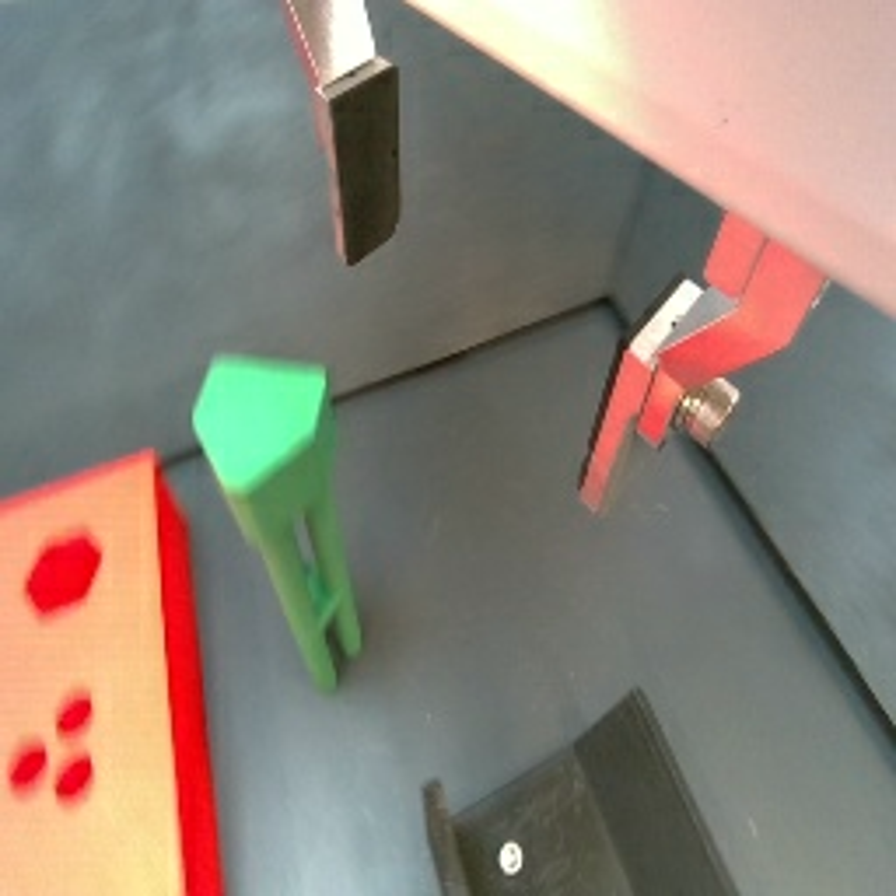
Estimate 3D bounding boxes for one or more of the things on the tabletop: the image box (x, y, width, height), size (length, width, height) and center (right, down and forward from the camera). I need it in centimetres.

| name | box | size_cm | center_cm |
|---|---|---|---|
| green plastic peg | [192, 357, 168, 333] | [7.9, 4.1, 15.2] | [-7.4, 2.2, 24.5] |

